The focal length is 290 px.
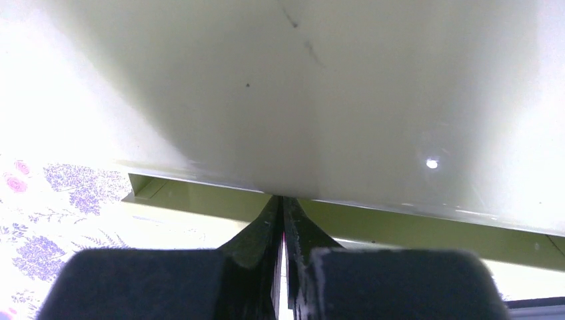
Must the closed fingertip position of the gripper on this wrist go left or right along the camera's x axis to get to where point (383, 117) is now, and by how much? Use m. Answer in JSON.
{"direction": "right", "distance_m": 0.033}

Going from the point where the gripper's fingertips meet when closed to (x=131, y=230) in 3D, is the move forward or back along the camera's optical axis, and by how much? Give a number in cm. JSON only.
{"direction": "forward", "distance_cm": 24.2}

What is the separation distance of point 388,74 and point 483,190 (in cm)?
5.2

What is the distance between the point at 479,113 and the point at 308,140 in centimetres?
5.4

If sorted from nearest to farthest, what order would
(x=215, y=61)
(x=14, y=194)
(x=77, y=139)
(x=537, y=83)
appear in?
(x=537, y=83), (x=215, y=61), (x=77, y=139), (x=14, y=194)

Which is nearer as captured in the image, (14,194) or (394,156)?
(394,156)

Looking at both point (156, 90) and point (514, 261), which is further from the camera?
point (514, 261)

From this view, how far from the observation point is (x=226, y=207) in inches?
6.47

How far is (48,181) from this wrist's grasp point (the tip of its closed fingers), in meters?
0.390

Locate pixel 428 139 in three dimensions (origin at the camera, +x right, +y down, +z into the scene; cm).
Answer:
(4.6, -0.8, 9.3)

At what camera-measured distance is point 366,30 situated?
0.082 m

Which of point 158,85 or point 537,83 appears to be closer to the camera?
point 537,83

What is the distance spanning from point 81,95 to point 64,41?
0.065 feet

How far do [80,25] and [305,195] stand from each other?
10.1 cm

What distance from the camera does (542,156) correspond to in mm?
89

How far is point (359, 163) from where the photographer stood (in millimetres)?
103

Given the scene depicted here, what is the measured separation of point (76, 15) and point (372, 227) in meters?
0.153

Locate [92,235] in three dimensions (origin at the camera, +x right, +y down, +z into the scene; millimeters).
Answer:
(-281, 105, 417)

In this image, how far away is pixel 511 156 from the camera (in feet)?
0.296

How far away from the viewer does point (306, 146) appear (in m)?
0.105

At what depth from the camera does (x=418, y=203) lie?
105mm

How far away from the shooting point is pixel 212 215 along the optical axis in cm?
16.1

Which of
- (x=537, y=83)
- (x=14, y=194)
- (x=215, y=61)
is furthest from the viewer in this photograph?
(x=14, y=194)

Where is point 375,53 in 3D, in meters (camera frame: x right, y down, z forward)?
(0.027, -0.032, 0.084)

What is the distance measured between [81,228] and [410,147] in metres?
0.475

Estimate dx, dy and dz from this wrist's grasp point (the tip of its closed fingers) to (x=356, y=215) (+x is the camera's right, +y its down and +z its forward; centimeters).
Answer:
(3.8, 1.0, 0.4)

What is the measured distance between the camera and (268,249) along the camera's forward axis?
0.077 meters
